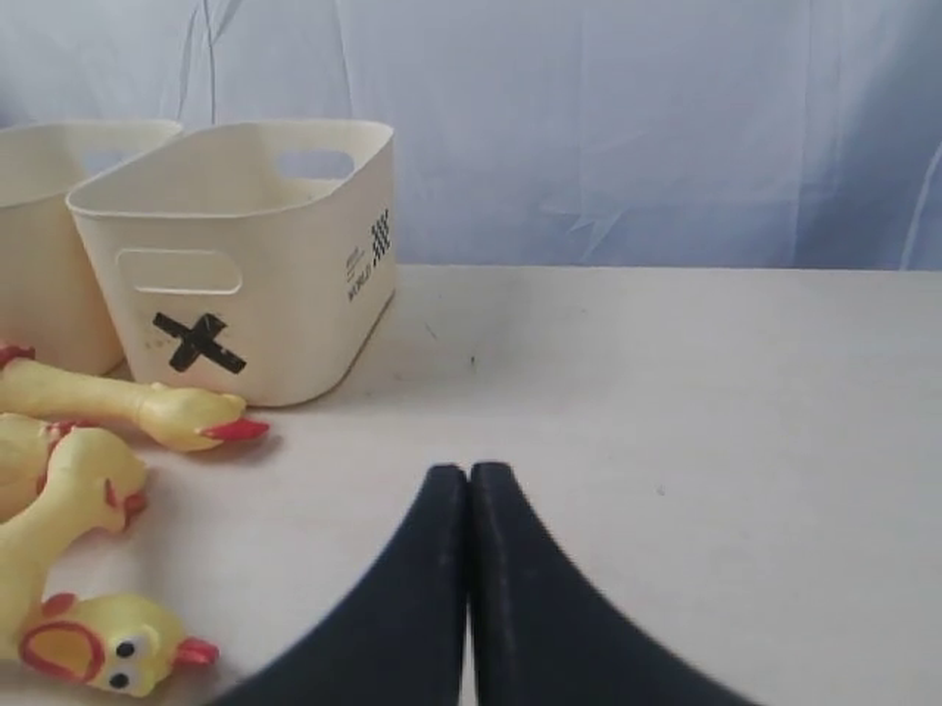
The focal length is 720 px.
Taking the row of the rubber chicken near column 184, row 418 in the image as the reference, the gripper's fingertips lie below it.
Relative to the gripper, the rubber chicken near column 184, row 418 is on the left.
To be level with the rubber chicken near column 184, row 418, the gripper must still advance 11.5 inches.
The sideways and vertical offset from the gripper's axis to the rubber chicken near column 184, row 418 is 6.7 inches to the left and 5.3 inches down.
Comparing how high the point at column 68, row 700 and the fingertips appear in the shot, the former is lower.
